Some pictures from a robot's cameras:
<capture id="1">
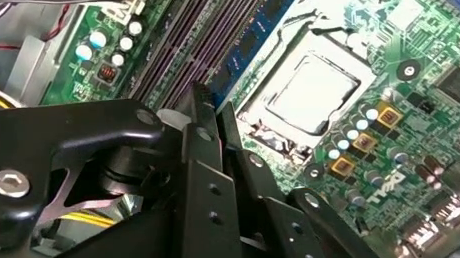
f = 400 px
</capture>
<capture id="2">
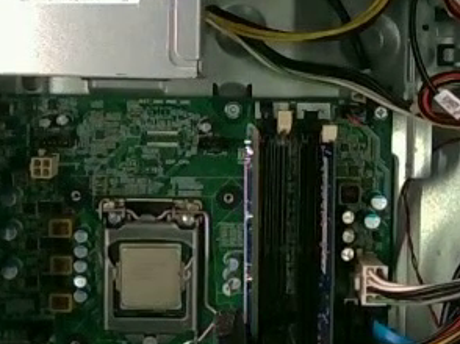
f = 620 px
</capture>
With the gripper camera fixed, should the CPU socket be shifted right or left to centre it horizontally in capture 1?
left
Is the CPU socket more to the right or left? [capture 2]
left
